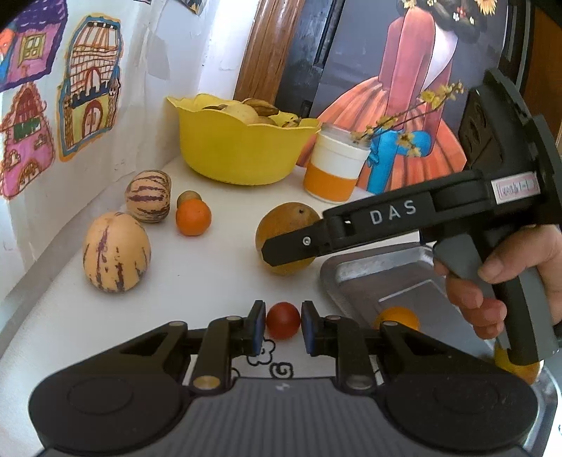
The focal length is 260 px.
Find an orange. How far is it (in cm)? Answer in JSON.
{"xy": [194, 213], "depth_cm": 21.7}
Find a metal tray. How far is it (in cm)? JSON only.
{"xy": [365, 283], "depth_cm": 23.8}
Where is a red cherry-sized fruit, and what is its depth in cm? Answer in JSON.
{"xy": [283, 318], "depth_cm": 15.1}
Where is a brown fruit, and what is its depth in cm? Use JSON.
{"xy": [289, 216], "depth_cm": 17.8}
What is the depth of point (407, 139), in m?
0.30
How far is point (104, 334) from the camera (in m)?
0.12
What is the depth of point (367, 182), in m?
0.76
